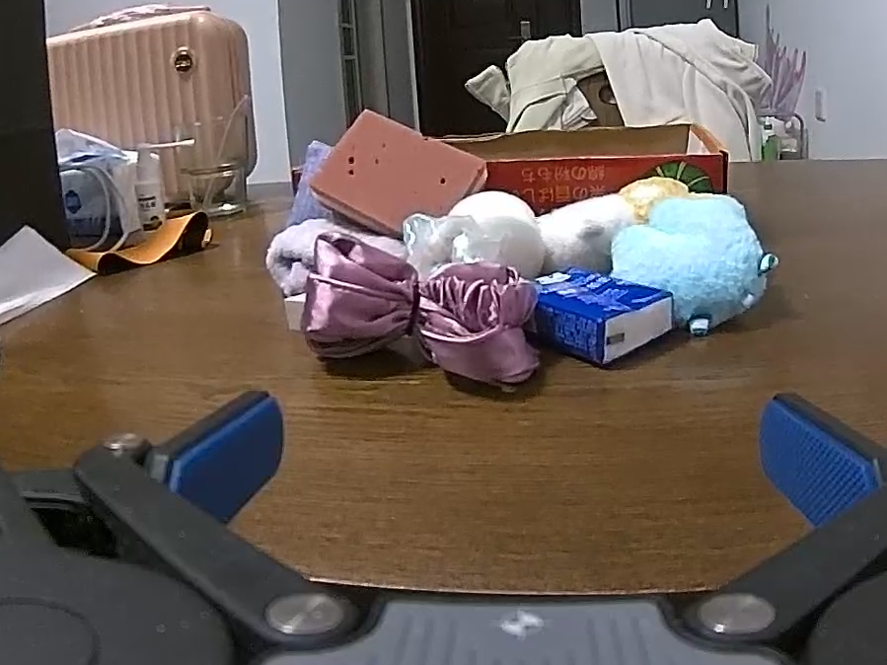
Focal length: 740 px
Operator: A graduated filter darkens the photo progressively toward its top edge. Which of the pink sponge block @ (395, 185) or the blue tissue pack gets darkened more?
Robot: the pink sponge block
Operator: Which is safer from a crop that removes the bottom part of the photo, the pink sponge block @ (395, 185) or the satin purple scrunchie?
Robot: the pink sponge block
Operator: Would tapping the light-blue plush from the left move it closer to the middle of the image?
Robot: no
Operator: From this camera angle, which side of the satin purple scrunchie should you search to find the light-blue plush: left or right?
Robot: right
Operator: Imagine showing someone this image flipped left-to-right; which object would they see farther right, the pink sponge block @ (395, 185) or the blue tissue pack?
Robot: the pink sponge block
